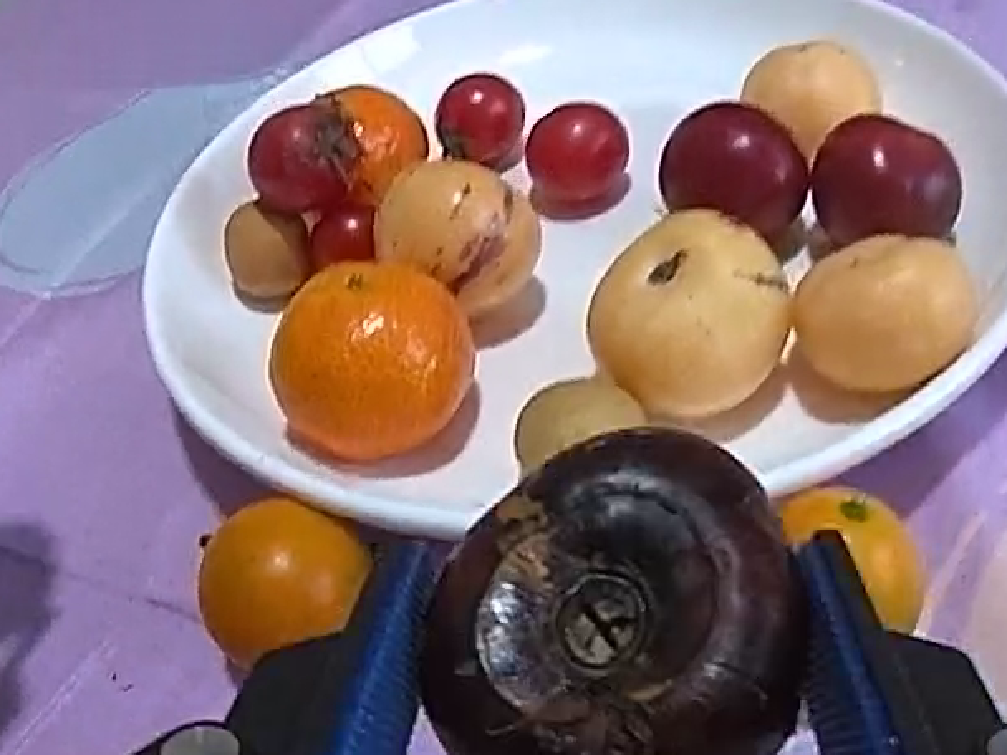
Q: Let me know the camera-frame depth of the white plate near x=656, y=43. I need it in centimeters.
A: 36.8
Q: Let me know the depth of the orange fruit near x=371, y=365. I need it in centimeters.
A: 21.9
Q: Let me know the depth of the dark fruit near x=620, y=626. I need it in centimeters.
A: 10.5
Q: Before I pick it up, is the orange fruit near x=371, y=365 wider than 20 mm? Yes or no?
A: yes
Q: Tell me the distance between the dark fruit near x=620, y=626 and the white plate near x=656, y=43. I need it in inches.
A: 11.6
